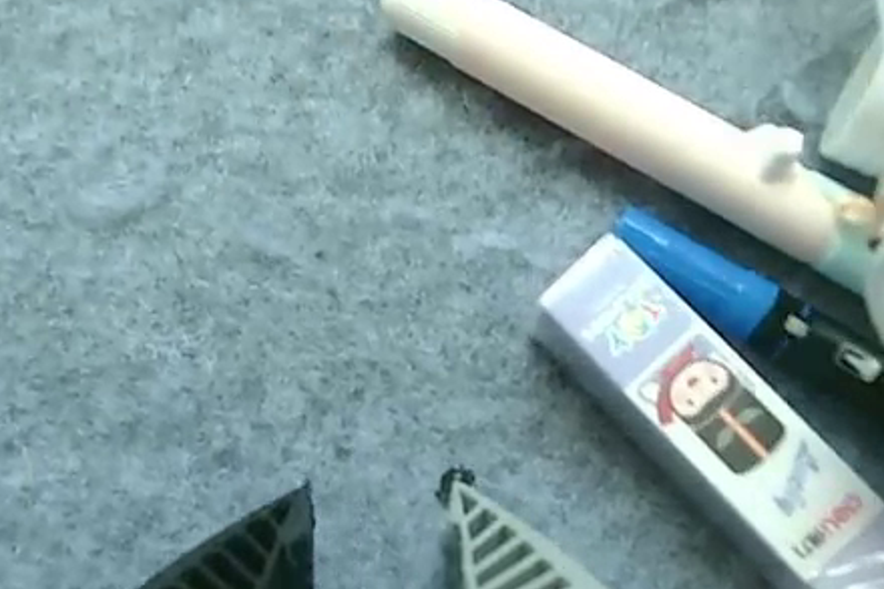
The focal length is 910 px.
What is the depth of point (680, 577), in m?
0.137
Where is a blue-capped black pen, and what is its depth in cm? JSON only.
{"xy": [742, 304], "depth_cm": 13.6}
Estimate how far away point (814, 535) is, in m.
0.122
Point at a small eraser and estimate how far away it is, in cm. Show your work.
Position in the image: (692, 405)
Opposite edges: (678, 483), (772, 393)
Apparent span = sqrt((772 - 678)^2 + (483 - 393)^2) = 130 px
True span ≈ 1.8 cm
Distance from the camera = focal length * true span / apparent span = 910 * 1.8 / 130 = 12.6 cm
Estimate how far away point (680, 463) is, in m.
0.129
